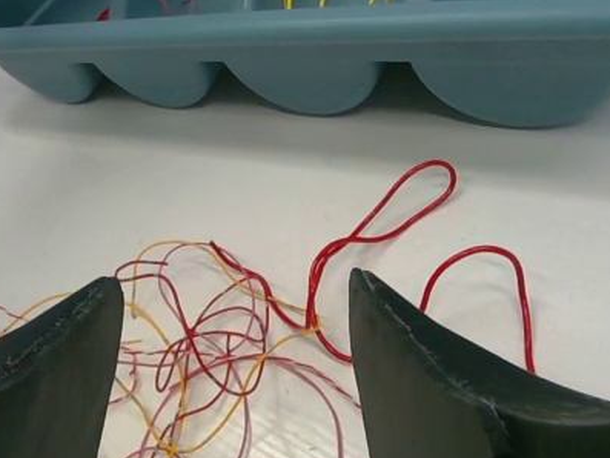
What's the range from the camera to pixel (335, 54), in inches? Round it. approx. 12 inches
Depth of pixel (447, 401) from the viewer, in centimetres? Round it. approx. 8 centimetres
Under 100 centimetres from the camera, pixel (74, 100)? yes
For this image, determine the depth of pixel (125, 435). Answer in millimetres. approx. 283 millimetres
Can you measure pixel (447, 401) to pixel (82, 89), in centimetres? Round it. approx. 45 centimetres
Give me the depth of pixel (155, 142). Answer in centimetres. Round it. approx. 42 centimetres
